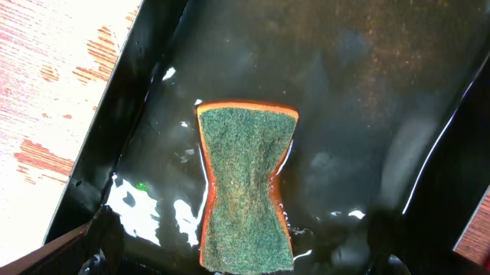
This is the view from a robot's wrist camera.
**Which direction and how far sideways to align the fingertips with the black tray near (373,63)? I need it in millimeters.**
right: 79

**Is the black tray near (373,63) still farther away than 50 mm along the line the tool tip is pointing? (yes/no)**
yes

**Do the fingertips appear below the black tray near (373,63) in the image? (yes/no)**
yes

